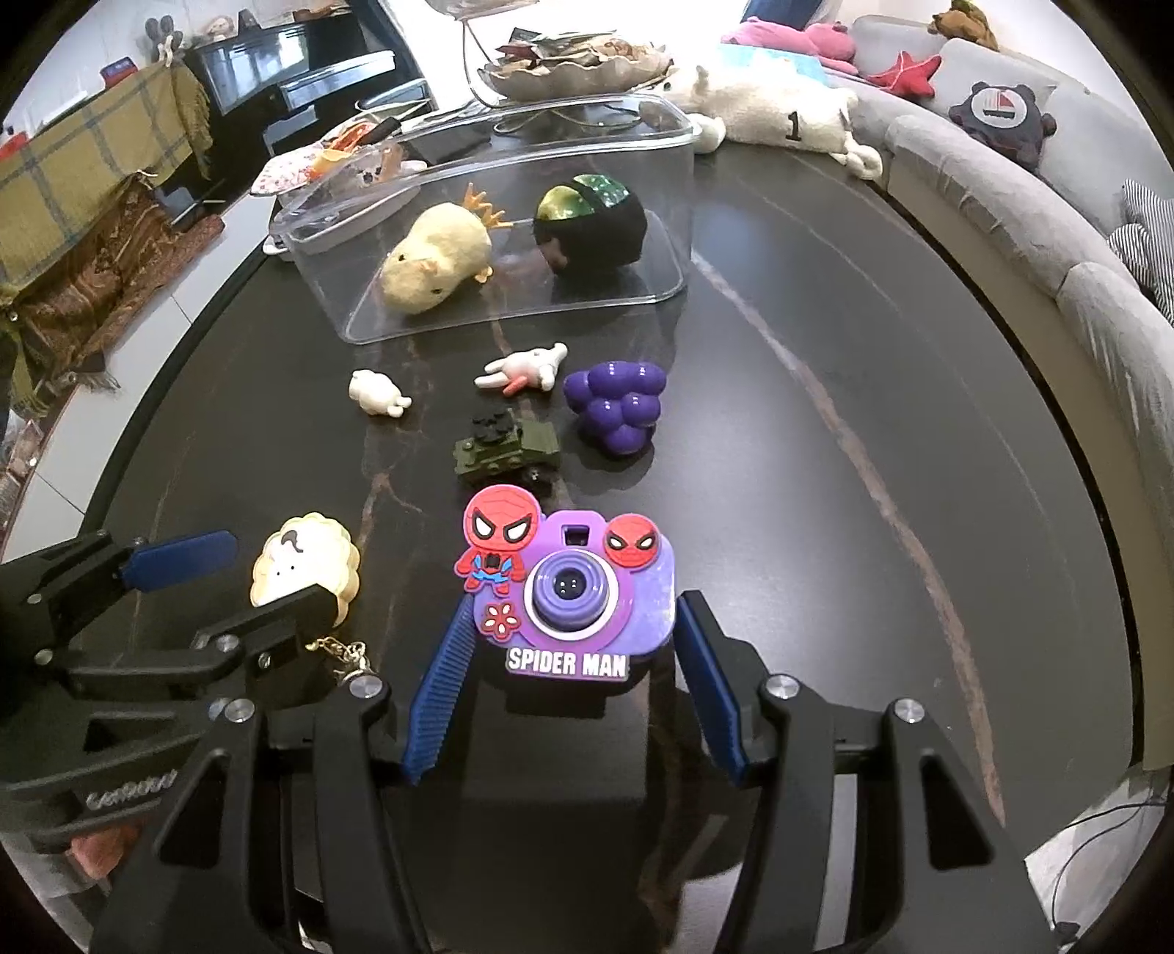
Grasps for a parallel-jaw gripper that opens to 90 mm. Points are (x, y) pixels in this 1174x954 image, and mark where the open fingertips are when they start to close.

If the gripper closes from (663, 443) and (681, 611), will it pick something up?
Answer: No

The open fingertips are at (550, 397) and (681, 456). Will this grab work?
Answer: Yes

